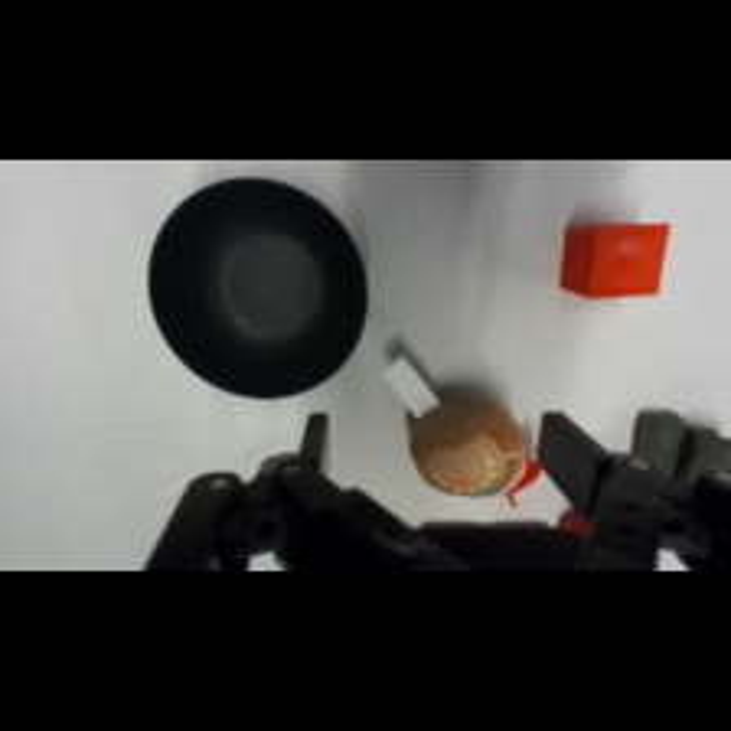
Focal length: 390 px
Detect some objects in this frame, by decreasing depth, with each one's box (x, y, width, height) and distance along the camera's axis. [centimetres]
1. black bowl: [150, 179, 219, 219]; 37.2 cm
2. white block: [385, 359, 56, 59]; 36.1 cm
3. red box: [561, 225, 108, 75]; 31.3 cm

